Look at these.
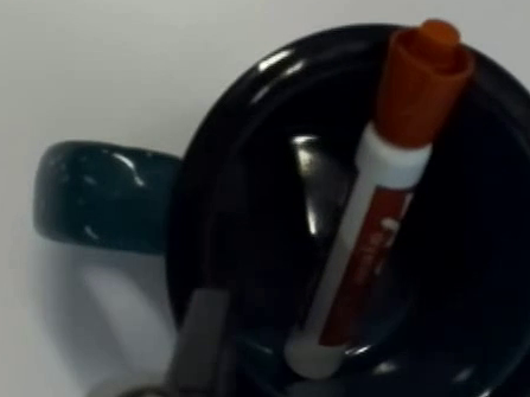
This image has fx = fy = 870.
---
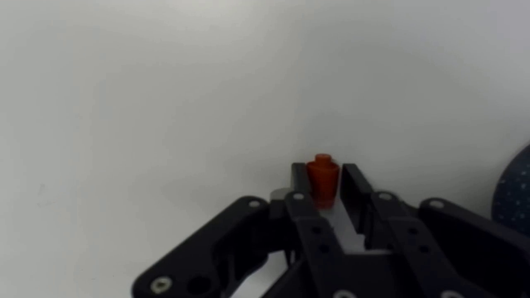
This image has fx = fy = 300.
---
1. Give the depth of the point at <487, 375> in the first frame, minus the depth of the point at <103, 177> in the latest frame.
1.2 inches
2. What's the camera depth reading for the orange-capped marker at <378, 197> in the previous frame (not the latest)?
approximately 8.3 inches
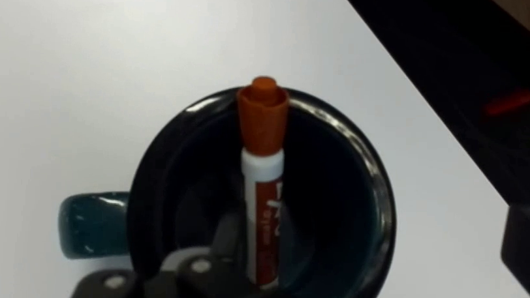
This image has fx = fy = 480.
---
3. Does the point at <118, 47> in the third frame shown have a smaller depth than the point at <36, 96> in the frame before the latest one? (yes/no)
no
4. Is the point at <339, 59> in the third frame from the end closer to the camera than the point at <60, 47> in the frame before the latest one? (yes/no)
no
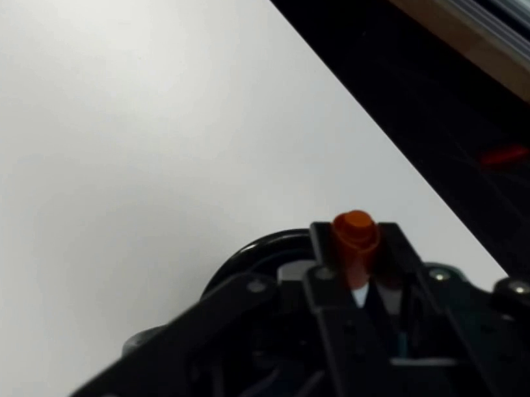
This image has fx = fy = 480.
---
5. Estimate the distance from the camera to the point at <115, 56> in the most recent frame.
approximately 11.7 inches
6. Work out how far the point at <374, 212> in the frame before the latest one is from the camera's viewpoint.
approximately 7.3 inches
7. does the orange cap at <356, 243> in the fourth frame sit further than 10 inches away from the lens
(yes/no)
no
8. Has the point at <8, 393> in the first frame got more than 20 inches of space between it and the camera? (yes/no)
no
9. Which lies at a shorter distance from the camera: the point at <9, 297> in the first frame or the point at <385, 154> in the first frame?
the point at <385, 154> in the first frame
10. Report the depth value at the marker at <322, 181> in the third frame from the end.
approximately 6.4 inches
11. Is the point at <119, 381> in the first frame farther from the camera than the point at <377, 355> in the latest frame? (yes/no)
yes
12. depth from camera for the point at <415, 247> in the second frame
approximately 3.5 inches
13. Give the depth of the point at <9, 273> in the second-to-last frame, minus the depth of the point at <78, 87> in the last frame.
-1.9 inches
